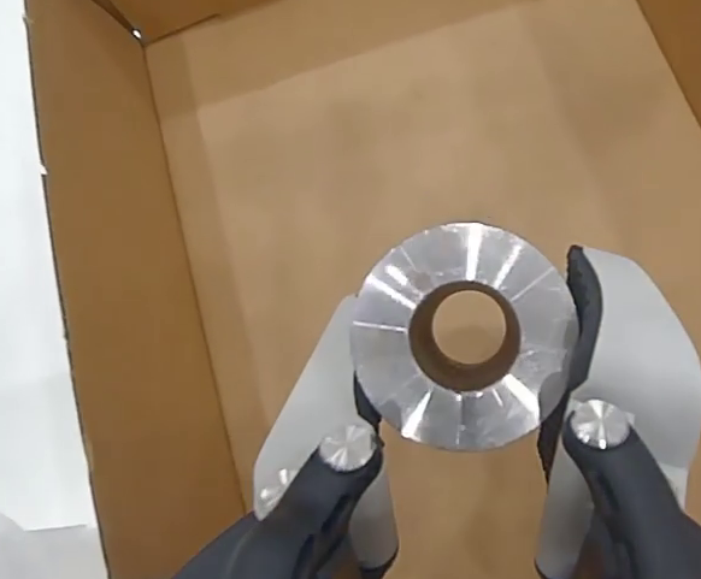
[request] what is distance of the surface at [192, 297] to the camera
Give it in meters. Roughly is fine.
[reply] Roughly 0.23 m
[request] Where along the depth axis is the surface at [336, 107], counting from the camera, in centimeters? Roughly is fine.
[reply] Roughly 24 cm
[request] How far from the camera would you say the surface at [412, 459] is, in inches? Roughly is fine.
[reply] Roughly 8 in
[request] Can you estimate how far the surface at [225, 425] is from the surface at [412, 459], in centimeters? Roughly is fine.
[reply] Roughly 7 cm
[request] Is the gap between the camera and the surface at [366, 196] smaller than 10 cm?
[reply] No
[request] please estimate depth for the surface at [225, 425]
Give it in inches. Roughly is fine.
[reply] Roughly 9 in
